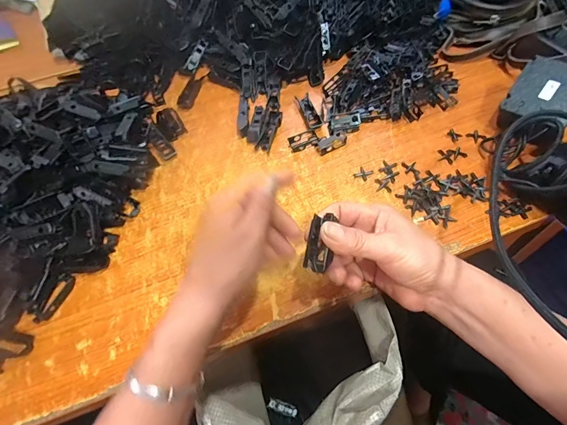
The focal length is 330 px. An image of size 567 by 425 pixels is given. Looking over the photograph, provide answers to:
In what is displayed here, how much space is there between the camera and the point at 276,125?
0.456 metres

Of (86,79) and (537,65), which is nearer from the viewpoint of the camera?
(537,65)

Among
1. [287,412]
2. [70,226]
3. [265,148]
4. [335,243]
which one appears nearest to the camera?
[335,243]

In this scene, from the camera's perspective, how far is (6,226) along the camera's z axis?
14.89 inches

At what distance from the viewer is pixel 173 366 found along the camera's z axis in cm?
24.0

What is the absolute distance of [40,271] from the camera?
36.1 centimetres

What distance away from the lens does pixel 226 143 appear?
457mm

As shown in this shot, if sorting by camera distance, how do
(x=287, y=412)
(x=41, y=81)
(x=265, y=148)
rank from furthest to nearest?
(x=287, y=412), (x=41, y=81), (x=265, y=148)

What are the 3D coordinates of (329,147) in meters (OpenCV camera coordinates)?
(0.060, -0.084, 0.423)

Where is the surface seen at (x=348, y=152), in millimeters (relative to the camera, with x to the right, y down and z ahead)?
(84, -77, 423)

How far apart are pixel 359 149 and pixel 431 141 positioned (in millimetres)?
94

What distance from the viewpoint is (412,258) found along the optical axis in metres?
0.256

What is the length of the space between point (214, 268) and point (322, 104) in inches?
11.90

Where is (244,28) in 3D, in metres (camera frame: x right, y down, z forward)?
(-0.056, -0.278, 0.513)

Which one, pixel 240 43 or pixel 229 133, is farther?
pixel 240 43

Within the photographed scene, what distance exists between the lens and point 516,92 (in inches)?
14.55

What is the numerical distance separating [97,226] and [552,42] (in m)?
0.604

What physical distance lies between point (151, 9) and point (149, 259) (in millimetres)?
402

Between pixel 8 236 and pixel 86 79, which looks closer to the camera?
pixel 8 236

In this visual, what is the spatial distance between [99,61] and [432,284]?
0.583 m

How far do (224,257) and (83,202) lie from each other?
0.726 ft

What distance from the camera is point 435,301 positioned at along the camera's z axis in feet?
0.878

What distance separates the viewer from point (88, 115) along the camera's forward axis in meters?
0.431
